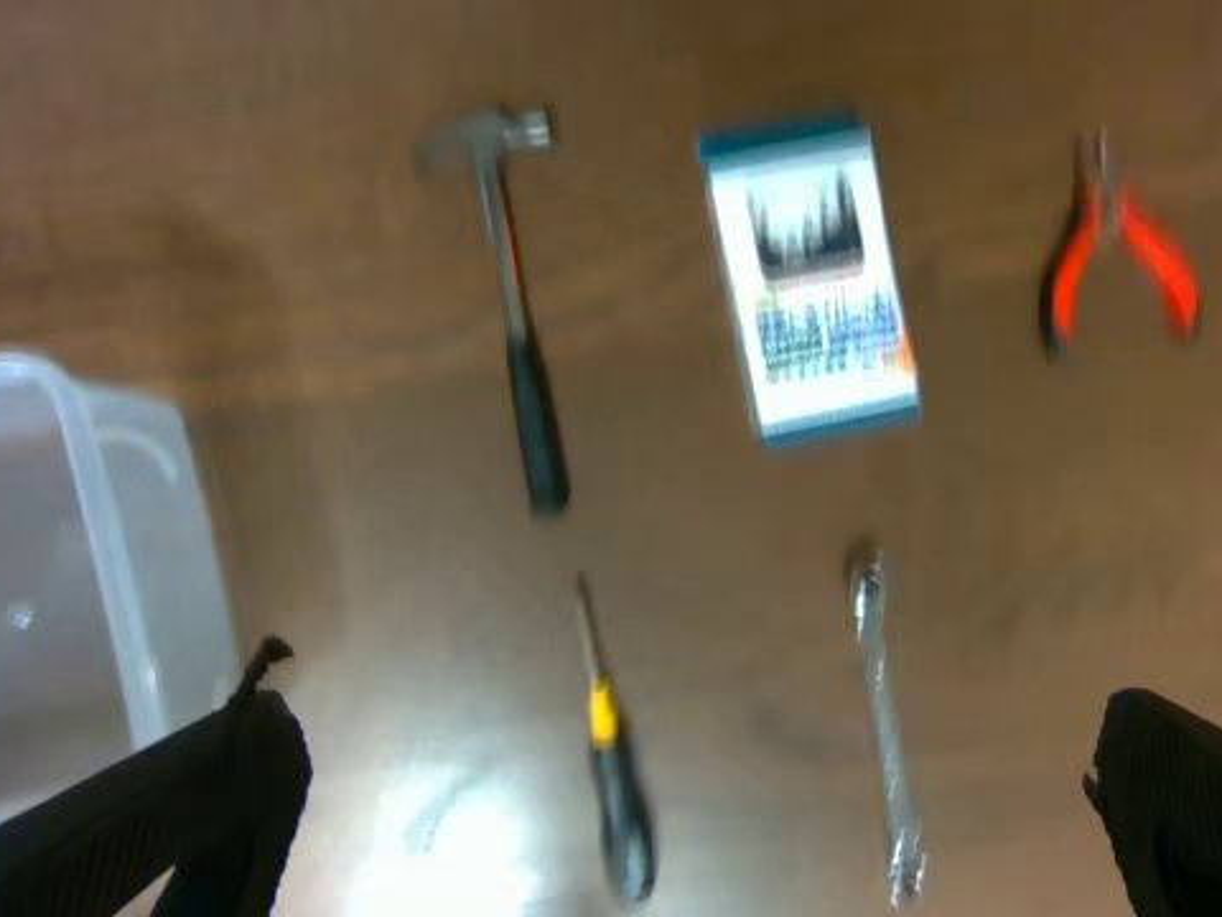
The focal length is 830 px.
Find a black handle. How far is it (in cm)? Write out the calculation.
Location: (528, 373)
Edge pixels: (521, 340), (553, 513)
Span in the image = sqrt((553 - 521)^2 + (513 - 340)^2) = 176 px
True span: about 8.0 cm
Distance = focal length * true span / span in the image = 830 * 8.0 / 176 = 37.7 cm
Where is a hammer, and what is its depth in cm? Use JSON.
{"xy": [492, 131], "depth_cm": 37.8}
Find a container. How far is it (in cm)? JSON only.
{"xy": [57, 620], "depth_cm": 36.4}
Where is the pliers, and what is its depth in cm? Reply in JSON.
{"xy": [1103, 215], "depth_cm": 41.0}
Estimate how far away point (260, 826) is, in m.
0.09
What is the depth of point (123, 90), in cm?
36.4
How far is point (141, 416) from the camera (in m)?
0.35
